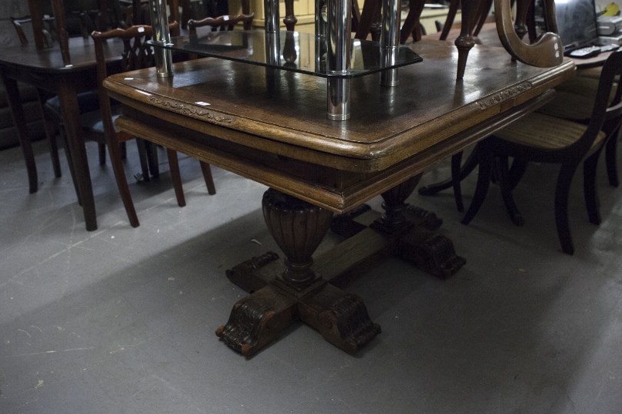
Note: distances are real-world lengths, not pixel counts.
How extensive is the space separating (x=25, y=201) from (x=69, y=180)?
294 millimetres

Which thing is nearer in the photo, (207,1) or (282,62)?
(282,62)

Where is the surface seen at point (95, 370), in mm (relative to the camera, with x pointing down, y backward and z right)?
(478, -1511, -632)

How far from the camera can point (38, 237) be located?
2226 millimetres

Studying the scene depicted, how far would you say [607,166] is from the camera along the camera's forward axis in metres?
2.70

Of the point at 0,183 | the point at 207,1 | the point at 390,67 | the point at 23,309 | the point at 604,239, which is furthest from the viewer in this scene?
the point at 207,1

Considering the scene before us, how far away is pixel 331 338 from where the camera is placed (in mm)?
1597

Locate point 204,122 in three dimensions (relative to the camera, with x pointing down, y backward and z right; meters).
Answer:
(-0.20, -1.18, -0.25)

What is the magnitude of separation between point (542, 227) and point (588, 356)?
0.86 m

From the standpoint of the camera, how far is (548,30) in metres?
1.75

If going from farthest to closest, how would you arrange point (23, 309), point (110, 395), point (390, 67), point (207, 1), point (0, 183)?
point (207, 1)
point (0, 183)
point (23, 309)
point (110, 395)
point (390, 67)

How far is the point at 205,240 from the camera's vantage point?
7.23ft

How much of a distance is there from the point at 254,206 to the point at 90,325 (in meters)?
0.99

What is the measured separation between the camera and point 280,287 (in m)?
1.71

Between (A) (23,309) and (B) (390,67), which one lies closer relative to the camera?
(B) (390,67)

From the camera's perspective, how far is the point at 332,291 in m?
1.68

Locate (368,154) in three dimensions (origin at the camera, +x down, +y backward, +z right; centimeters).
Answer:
(-10, -96, 11)

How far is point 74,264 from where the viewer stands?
204 cm

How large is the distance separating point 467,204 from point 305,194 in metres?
1.64

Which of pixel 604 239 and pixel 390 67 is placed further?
pixel 604 239

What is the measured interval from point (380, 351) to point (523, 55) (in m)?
0.97

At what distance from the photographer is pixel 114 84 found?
1.43 m

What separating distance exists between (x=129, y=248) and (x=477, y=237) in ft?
4.87
